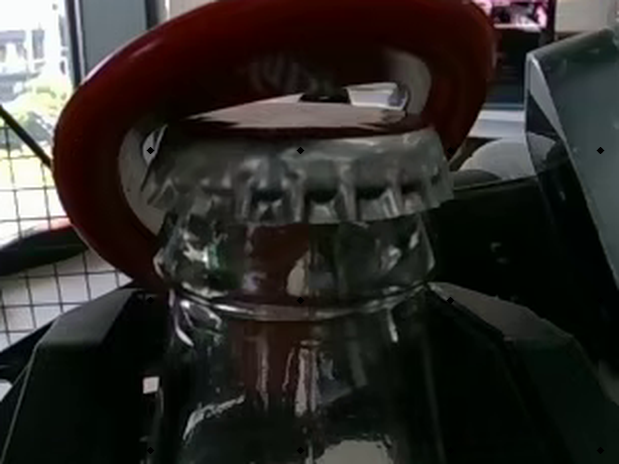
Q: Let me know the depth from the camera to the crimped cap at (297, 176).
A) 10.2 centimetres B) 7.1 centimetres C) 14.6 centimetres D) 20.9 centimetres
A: B
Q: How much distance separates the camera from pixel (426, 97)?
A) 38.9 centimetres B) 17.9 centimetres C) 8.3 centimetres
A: C
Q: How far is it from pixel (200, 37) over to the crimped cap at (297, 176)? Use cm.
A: 1.6 centimetres
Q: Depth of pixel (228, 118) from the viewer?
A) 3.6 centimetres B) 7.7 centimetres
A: B
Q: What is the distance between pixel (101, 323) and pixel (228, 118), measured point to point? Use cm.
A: 2.6 centimetres
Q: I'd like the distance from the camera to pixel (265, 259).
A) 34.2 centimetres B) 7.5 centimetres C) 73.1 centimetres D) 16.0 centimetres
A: B
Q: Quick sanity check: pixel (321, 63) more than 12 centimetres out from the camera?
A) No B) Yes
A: A
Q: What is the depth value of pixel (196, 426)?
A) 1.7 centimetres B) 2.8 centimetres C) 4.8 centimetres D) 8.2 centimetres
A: D
